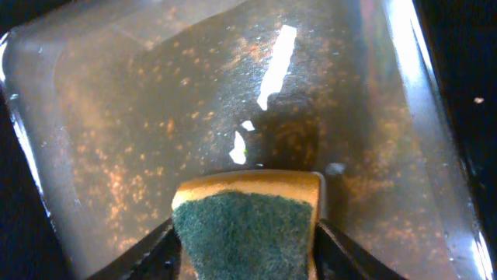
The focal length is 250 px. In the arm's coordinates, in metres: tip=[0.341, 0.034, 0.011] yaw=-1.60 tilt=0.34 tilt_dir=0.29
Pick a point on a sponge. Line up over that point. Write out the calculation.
Sponge: at (248, 229)
Where the gripper would land: (245, 231)
Gap right in the picture ≈ 0.002 m
Gap up in the picture ≈ 0.005 m
Picture right, in the arm's axes = (cos(yaw), sin(yaw)) = (cos(-1.60), sin(-1.60)) = (-0.029, -1.000)
Picture up, in the arm's axes = (-sin(yaw), cos(yaw)) = (1.000, -0.029)
Move = gap right × picture right + gap up × picture up = 0.002 × (-0.029, -1.000) + 0.005 × (1.000, -0.029) = (0.005, -0.002) m
Goal = tip + move = (0.341, 0.034) + (0.005, -0.002) = (0.346, 0.032) m
Distance to move = √(0.005² + (-0.002)²) = 0.005 m
Lined up to begin with (within 0.02 m)? 0.005 < 0.02, so yes
